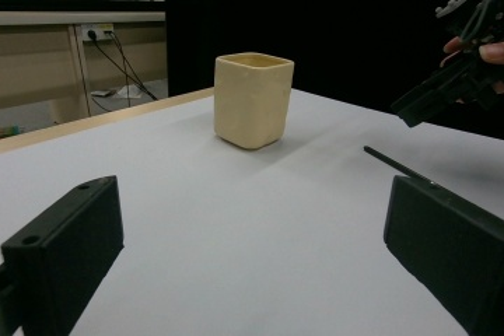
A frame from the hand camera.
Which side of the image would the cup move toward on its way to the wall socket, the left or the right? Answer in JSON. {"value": "left"}
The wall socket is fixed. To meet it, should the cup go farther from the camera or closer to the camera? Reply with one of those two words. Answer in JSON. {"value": "farther"}
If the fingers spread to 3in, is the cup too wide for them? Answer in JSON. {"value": true}
